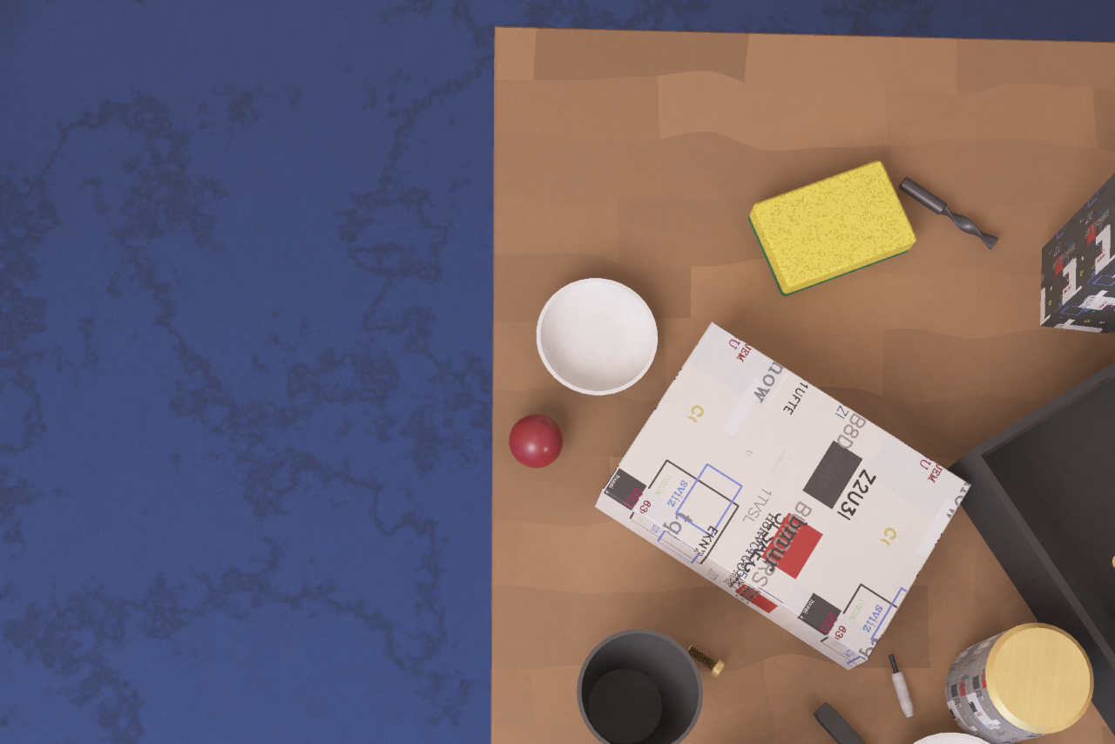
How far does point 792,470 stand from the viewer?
132.2 cm

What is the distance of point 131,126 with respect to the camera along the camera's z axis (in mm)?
2332

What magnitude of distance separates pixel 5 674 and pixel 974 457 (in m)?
1.275

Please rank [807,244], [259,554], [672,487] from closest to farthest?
[672,487] < [807,244] < [259,554]

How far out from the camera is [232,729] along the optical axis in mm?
2145

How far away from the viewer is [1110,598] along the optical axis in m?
1.375

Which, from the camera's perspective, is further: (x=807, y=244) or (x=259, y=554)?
(x=259, y=554)

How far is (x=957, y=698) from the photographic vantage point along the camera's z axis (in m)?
1.316

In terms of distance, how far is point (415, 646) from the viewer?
2.184 meters

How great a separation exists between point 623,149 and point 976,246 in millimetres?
284

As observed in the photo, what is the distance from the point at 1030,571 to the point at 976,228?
27.4 cm

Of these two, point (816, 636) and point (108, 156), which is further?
point (108, 156)

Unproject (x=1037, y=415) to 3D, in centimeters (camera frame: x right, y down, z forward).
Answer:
(34.3, 3.1, 133.3)

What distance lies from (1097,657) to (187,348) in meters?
1.284

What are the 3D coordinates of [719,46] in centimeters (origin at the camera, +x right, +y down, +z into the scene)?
(12.9, -25.8, 147.6)

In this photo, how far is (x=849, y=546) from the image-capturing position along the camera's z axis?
4.297ft

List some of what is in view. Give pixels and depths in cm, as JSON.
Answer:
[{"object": "box", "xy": [783, 497], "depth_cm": 131.6}, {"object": "ball", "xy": [536, 441], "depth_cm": 134.0}]

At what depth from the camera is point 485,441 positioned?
2255 mm
